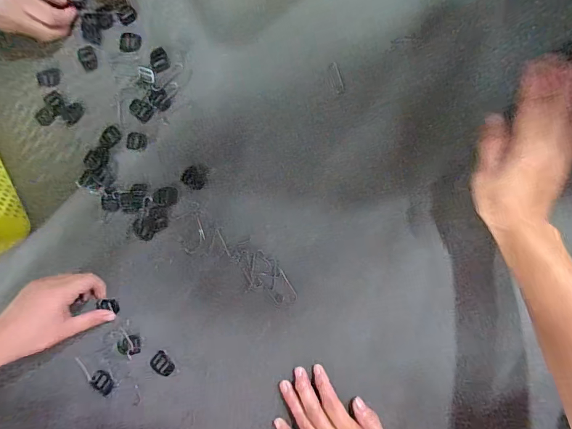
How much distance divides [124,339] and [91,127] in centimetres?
27.1

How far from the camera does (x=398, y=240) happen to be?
1.361 ft

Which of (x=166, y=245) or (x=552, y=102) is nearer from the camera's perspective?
(x=552, y=102)

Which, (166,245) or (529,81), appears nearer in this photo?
(529,81)

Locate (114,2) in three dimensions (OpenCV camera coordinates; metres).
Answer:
(-0.221, -0.273, 0.491)

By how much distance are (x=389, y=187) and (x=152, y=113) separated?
30.2cm

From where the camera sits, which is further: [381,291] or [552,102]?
[381,291]

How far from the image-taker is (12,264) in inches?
20.00

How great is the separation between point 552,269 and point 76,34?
0.597 m

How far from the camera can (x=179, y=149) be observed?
18.18 inches

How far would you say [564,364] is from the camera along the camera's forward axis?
282mm

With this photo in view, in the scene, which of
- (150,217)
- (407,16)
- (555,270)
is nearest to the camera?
(555,270)

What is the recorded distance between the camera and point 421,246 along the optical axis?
40.9cm

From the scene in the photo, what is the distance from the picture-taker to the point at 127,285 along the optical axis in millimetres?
469

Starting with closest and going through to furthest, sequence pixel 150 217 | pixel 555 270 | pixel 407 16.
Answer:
pixel 555 270, pixel 407 16, pixel 150 217

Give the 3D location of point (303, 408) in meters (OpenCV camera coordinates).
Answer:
(0.020, 0.211, 0.407)

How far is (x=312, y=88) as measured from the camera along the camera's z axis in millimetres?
436

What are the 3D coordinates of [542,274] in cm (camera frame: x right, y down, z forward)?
(21.7, 5.1, 30.9)

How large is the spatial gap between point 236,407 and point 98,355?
0.179 meters

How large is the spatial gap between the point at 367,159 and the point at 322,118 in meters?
0.071

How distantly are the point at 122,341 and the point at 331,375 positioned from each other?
0.841ft

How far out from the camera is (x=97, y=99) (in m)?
0.488

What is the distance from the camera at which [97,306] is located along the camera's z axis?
1.523 ft
